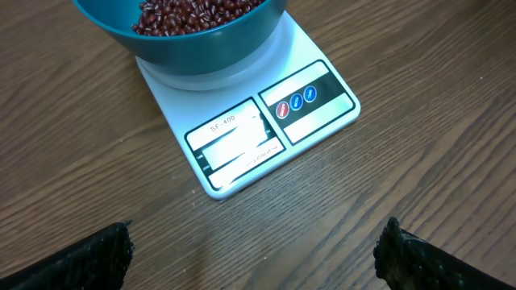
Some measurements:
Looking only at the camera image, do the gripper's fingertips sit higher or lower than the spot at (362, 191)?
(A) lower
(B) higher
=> (A) lower
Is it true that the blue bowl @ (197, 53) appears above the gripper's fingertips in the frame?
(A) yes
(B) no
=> (A) yes
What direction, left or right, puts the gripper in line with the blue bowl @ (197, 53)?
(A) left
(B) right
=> (A) left
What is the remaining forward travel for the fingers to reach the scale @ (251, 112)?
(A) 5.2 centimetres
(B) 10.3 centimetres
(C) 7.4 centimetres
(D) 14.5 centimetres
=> (D) 14.5 centimetres
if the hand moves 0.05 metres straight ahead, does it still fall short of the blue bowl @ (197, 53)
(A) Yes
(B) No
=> (A) Yes
